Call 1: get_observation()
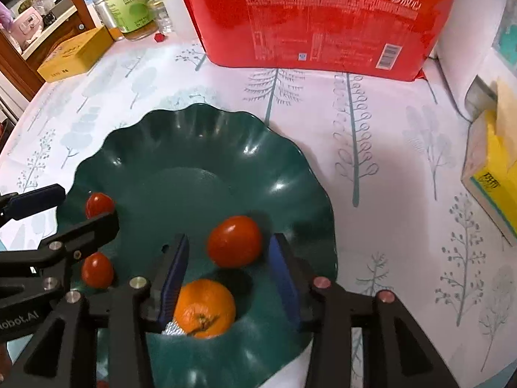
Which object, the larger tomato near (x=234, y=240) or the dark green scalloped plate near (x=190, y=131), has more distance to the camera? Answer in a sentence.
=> Of the two, the larger tomato near (x=234, y=240) and the dark green scalloped plate near (x=190, y=131), the farther is the dark green scalloped plate.
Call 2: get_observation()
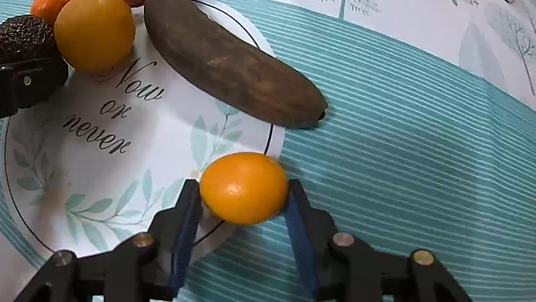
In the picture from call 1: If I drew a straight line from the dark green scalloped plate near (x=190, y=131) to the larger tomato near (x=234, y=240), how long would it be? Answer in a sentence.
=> The vector from the dark green scalloped plate near (x=190, y=131) to the larger tomato near (x=234, y=240) has a length of 10.5 cm.
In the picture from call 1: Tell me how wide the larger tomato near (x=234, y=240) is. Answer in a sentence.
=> Side to side, the width of the larger tomato near (x=234, y=240) is about 3.7 cm.
